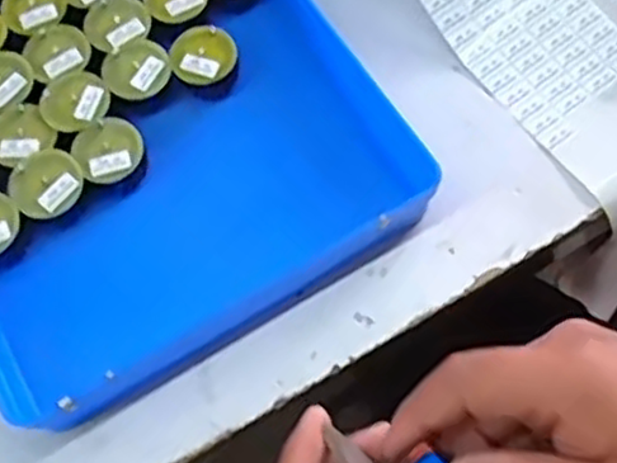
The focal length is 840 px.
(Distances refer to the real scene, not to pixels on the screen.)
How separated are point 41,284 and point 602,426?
279mm

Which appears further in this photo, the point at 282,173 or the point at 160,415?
the point at 282,173

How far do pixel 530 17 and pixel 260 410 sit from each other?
0.272 meters

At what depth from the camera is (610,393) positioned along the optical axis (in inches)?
11.25

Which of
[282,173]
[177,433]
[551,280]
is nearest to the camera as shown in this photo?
[177,433]

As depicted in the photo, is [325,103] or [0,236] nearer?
[0,236]

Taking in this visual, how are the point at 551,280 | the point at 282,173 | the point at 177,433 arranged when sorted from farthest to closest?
the point at 551,280 > the point at 282,173 > the point at 177,433

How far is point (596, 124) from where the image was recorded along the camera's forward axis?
17.89 inches

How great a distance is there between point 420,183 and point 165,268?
0.464 ft

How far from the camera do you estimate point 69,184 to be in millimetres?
428

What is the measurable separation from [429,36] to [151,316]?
0.222 m

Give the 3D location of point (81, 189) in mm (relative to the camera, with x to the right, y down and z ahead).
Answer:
(-114, -21, 430)

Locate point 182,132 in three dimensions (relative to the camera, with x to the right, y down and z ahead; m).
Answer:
(-0.069, -0.055, 0.465)

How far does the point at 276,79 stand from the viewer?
1.547ft

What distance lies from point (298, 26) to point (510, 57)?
4.89 inches

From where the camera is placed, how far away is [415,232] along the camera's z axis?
1.449 ft

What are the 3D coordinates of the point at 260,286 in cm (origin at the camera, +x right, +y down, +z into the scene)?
(-2.5, 2.8, 44.3)

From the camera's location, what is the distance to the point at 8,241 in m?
0.420

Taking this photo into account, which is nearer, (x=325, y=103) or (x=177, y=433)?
(x=177, y=433)

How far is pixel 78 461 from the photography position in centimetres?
40.8

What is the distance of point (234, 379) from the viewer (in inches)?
16.56

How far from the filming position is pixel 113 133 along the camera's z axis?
436mm

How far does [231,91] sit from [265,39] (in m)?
0.037
